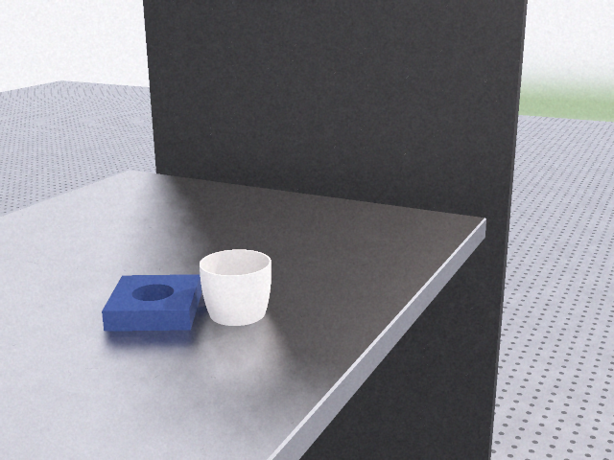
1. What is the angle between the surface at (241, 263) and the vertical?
2 degrees
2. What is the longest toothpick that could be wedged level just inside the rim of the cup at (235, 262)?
6.5 centimeters
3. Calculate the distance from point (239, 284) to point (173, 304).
7.0 centimeters
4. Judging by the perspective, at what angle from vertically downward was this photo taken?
71 degrees
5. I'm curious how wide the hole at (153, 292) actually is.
4.1 centimeters
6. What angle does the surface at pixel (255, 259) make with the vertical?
1 degree
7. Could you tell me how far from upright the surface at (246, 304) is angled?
8 degrees
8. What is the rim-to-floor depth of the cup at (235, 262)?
5.2 centimeters
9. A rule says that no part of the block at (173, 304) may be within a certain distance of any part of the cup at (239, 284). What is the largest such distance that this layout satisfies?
0.9 centimeters
